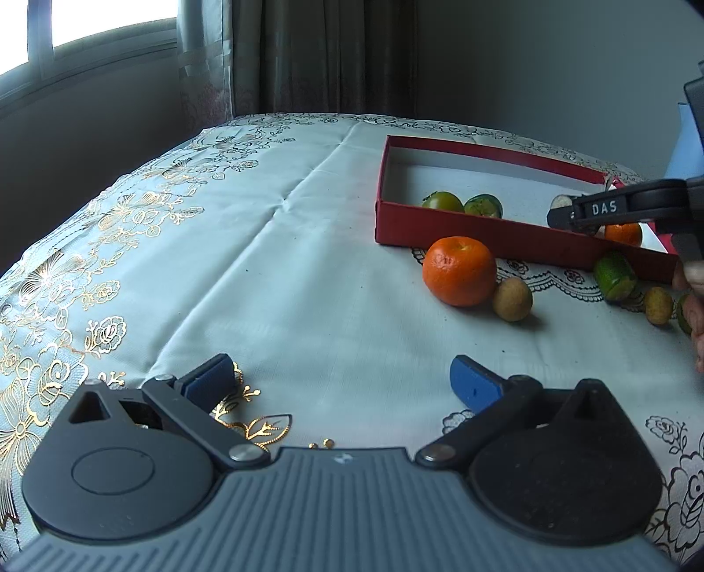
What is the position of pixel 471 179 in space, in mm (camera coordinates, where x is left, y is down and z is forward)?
(-144, -112, 336)

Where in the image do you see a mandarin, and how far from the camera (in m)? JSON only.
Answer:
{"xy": [460, 271], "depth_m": 0.174}

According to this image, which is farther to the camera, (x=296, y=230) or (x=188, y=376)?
(x=296, y=230)

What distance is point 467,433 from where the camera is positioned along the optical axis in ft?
0.219

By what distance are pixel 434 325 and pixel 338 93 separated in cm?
87.8

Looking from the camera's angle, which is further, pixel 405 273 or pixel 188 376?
pixel 405 273

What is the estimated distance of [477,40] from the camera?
0.895 meters

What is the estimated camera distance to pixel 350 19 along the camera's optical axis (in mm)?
733

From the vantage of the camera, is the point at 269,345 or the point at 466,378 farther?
the point at 269,345

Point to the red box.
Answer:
(484, 236)

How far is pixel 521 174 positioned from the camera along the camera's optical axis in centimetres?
34.5

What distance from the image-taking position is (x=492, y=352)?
6.23 inches

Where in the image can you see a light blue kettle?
[687,145]

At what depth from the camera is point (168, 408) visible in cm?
7.6

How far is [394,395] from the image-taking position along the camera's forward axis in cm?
14.1

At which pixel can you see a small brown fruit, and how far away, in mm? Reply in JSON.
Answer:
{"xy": [511, 299], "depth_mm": 168}

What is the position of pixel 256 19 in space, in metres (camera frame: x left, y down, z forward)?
(0.197, -0.589, 0.552)

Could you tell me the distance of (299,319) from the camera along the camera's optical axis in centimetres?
17.9

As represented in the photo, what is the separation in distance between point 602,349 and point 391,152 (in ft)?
0.980

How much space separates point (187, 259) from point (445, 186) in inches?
9.92

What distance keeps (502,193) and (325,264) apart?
0.217 meters
